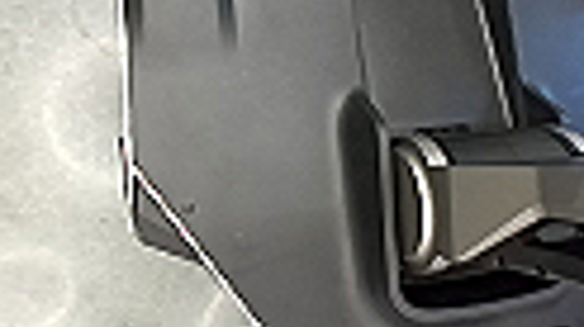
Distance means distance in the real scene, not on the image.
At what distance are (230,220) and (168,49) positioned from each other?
169 mm

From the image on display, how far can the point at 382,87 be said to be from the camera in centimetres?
47.0

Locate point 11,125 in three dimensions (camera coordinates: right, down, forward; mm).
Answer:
(-418, -58, 682)

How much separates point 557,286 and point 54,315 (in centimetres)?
70.6

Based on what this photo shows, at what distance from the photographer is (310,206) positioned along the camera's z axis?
0.405 metres

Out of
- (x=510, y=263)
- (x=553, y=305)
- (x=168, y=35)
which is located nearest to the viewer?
(x=510, y=263)

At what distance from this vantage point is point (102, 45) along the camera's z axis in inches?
27.27

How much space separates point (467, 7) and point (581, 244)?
13.88 inches

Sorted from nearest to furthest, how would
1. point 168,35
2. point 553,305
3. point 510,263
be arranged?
point 510,263, point 168,35, point 553,305

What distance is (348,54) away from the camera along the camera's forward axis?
0.434 metres

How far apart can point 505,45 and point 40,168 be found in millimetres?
683

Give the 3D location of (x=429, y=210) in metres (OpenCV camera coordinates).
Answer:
(0.111, 0.038, 0.341)

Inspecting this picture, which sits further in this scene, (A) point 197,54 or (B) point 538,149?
(A) point 197,54

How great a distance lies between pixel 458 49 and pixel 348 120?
0.637 feet

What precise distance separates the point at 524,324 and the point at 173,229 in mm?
374

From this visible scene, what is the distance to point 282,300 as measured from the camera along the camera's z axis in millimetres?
392

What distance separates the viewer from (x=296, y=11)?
1.418ft

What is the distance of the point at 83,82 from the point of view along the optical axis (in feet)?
2.271

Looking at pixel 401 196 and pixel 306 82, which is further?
pixel 306 82

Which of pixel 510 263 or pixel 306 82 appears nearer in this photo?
pixel 510 263

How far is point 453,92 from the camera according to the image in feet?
1.604

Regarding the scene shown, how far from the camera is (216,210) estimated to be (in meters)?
0.398

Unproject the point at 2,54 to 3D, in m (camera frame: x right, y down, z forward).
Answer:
(-0.428, -0.163, 0.674)
